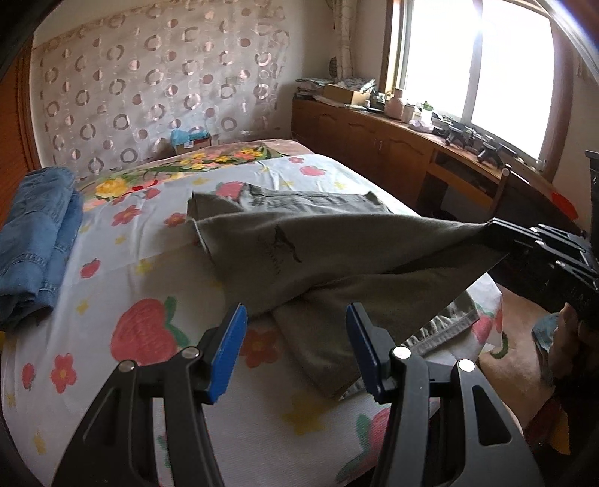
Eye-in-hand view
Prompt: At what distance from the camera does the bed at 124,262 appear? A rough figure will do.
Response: 0.22 meters.

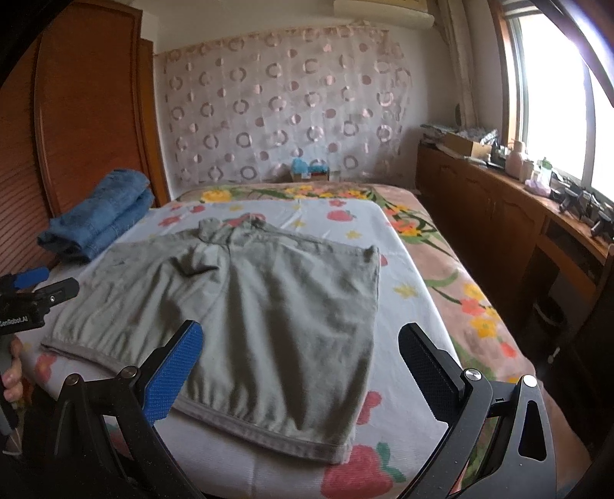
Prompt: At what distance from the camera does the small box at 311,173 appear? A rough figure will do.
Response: 1.92 meters.

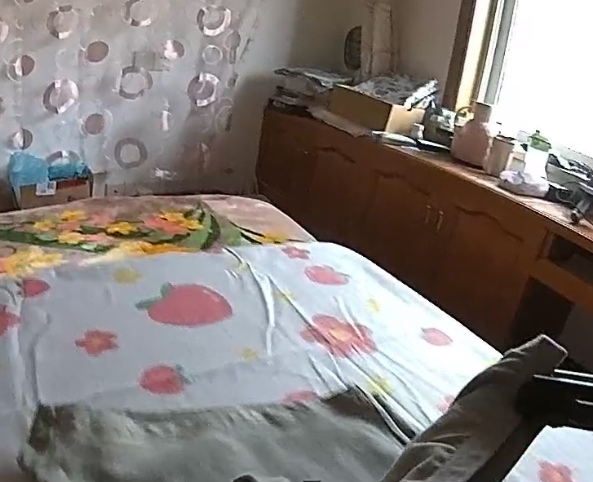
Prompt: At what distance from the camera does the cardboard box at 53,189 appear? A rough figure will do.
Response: 1.78 meters.

